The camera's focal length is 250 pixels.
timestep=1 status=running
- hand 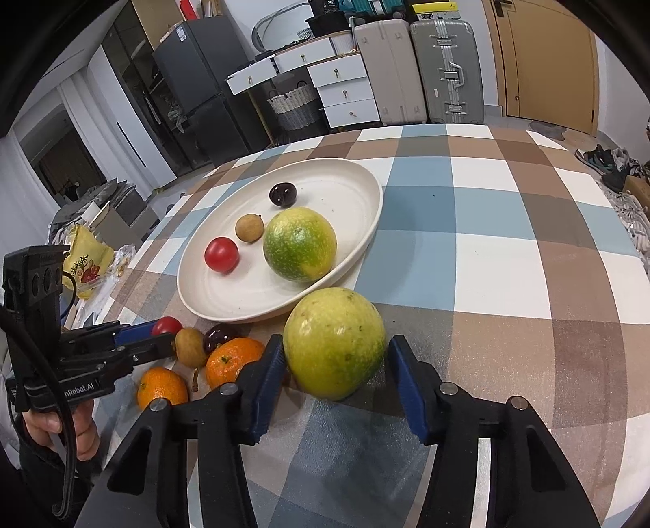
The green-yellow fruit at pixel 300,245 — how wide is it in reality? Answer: 2.1 inches
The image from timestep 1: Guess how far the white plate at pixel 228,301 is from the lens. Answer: 8.4 inches
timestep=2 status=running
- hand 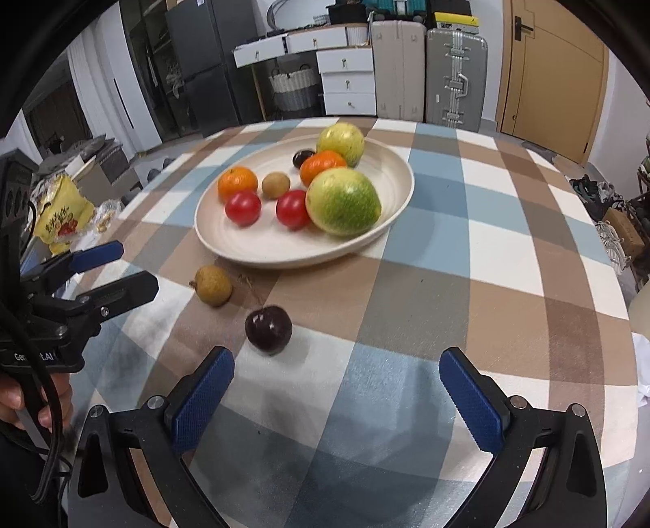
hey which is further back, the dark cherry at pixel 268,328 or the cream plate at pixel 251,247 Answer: the cream plate
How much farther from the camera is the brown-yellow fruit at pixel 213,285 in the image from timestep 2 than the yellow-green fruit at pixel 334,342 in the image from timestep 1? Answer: 2.7 inches
